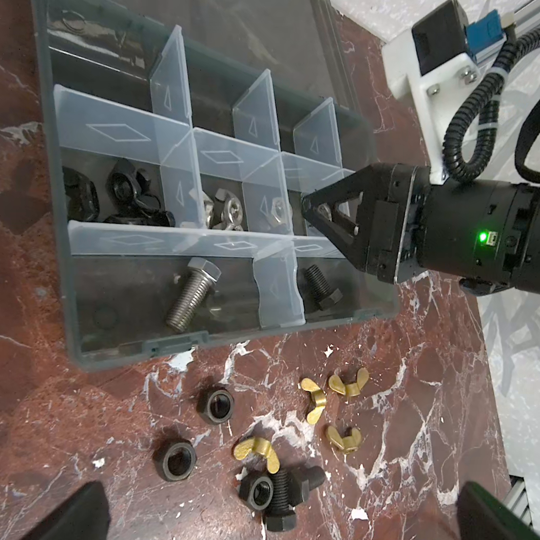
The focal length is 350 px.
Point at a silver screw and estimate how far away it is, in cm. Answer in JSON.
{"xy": [192, 298], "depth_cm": 24.6}
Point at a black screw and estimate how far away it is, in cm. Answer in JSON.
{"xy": [320, 288], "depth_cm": 33.7}
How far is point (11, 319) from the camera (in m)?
0.19
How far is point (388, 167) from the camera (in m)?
0.21
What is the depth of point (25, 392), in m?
0.19
